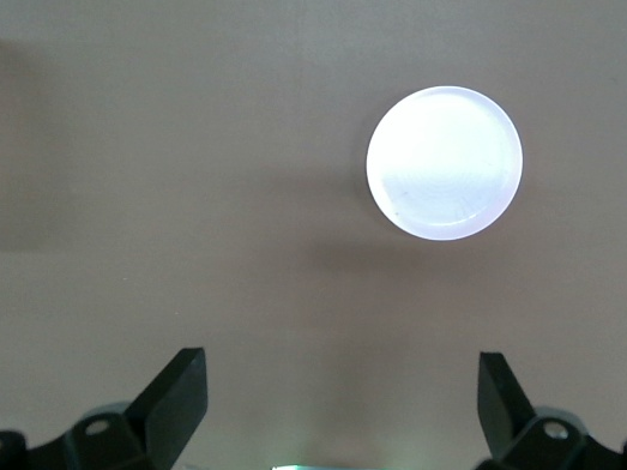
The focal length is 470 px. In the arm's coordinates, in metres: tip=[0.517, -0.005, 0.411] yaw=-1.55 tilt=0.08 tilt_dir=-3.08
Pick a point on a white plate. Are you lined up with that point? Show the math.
White plate: pixel (444, 161)
Spot straight below the gripper: (363, 177)
Gap right in the picture ~ 0.098 m
Gap up in the picture ~ 0.020 m
Picture right, in the arm's axes = (cos(yaw), sin(yaw)) = (cos(-1.55), sin(-1.55)) = (0.021, -1.000)
Picture up, in the arm's axes = (-sin(yaw), cos(yaw)) = (1.000, 0.021)
Move = gap right * picture right + gap up * picture up = 0.098 * (0.021, -1.000) + 0.020 * (1.000, 0.021) = (0.022, -0.098) m
Target = tip + move = (0.517, -0.005) + (0.022, -0.098) = (0.539, -0.103) m
Length of the move = sqrt(0.022**2 + (-0.098)**2) = 0.100 m
Lined up (within 0.02 m)? 0.100 >= 0.02, so no
